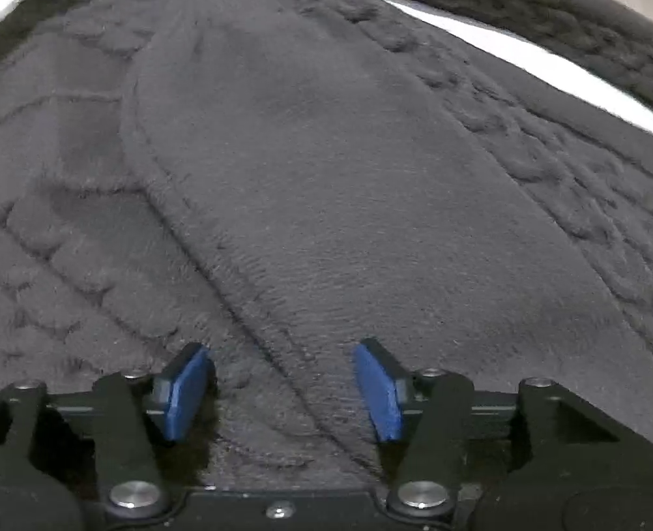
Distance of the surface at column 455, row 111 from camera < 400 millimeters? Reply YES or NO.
YES
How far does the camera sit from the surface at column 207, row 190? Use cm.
About 17.0 centimeters
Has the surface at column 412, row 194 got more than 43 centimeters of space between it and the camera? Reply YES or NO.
NO
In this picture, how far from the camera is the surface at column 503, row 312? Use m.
About 0.152 meters
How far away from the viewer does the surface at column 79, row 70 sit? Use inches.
About 9.0 inches
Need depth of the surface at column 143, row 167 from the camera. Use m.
About 0.175 meters
